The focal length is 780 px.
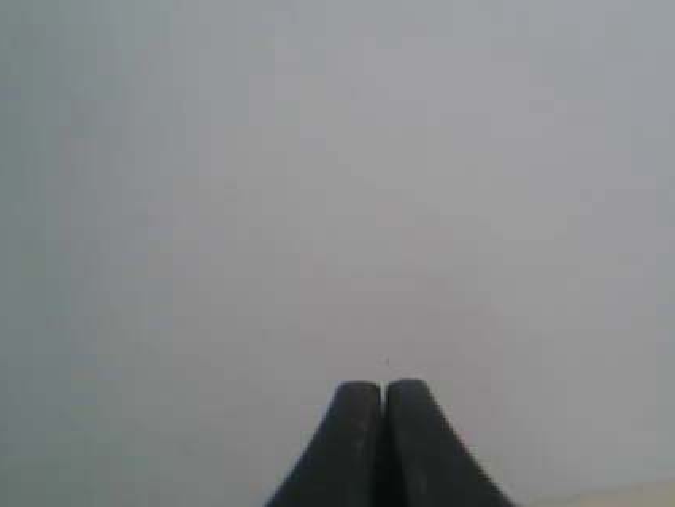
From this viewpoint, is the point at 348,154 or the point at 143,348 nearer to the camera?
the point at 348,154

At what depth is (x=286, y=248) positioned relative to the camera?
71.4 cm

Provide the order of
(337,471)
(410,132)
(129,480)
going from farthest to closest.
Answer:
(129,480)
(410,132)
(337,471)

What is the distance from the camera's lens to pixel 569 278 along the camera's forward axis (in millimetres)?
648

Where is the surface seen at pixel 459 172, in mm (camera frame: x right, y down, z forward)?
(103, -68, 651)

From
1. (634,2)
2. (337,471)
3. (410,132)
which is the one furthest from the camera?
(410,132)

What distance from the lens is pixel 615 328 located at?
2.122 feet

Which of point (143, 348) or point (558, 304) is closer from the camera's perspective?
point (558, 304)

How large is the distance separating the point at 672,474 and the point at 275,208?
0.411 meters

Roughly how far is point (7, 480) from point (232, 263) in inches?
14.41

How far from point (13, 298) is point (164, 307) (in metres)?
0.162

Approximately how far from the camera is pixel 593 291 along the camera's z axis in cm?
64.5

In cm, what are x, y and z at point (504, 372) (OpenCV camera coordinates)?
(14.6, 10.4, 68.5)

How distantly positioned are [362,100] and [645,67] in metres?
0.226

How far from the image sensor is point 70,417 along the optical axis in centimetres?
82.3

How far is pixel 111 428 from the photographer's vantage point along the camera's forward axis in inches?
32.06

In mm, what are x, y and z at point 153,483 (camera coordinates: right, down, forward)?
(-186, 233, 820)

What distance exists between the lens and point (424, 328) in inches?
27.40

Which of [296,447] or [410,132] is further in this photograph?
[296,447]

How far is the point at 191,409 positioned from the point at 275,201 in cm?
23.2

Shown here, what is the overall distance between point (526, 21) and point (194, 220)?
1.123ft

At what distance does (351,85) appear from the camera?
657 mm

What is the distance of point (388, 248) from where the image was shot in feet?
2.253
